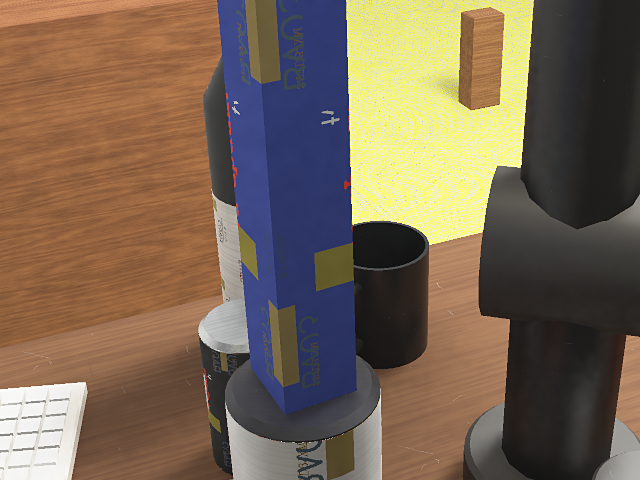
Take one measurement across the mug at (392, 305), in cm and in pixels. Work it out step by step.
Actual size ≈ 12.7 cm
Endpoints: (390, 221), (394, 367)
Size in the image = sqrt((394 - 390)^2 + (367 - 221)^2) = 146 px
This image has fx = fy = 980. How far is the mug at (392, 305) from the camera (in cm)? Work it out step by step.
Depth = focal length * actual size / size in the image = 980 * 12.7 / 146 = 85.2 cm
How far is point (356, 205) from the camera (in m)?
2.900
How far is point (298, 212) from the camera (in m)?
0.398
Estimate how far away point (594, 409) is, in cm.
63.2
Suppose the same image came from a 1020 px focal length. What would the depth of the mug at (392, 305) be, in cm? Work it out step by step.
Depth = focal length * actual size / size in the image = 1020 * 12.7 / 146 = 88.7 cm
